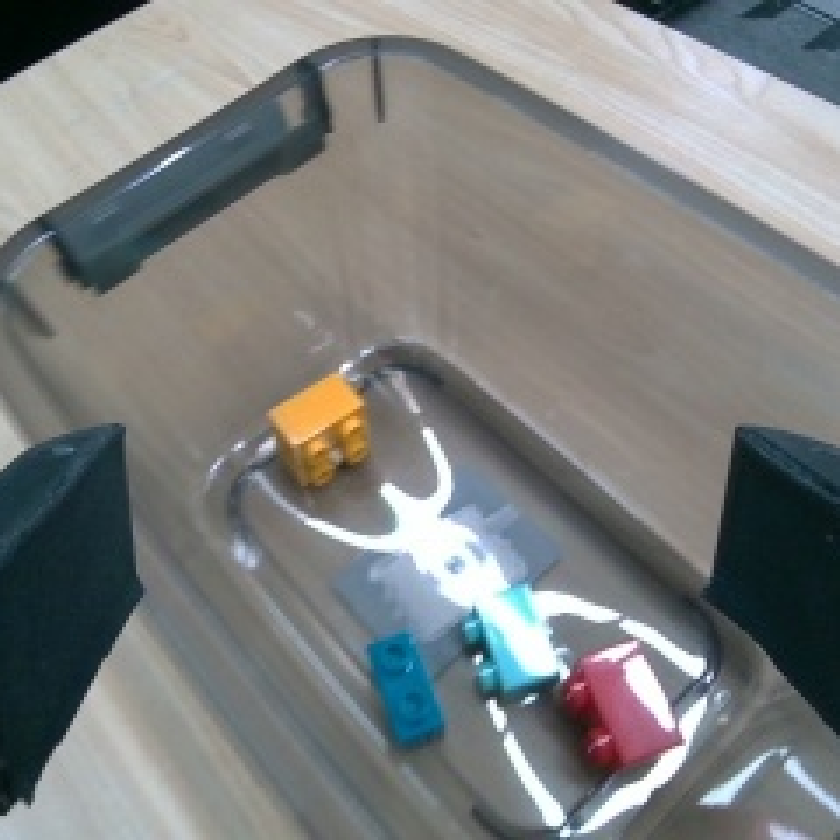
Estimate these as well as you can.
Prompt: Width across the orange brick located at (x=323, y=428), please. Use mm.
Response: That'd be about 35 millimetres.

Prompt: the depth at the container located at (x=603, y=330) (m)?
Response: About 0.241 metres from the camera.

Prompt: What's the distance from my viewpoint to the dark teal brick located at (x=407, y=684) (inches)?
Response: Close to 9.4 inches.

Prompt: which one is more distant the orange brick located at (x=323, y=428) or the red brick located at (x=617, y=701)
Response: The orange brick is further away.

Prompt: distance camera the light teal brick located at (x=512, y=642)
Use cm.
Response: That's 24.5 centimetres.

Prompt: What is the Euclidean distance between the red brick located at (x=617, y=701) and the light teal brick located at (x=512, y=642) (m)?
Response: roughly 0.037 metres

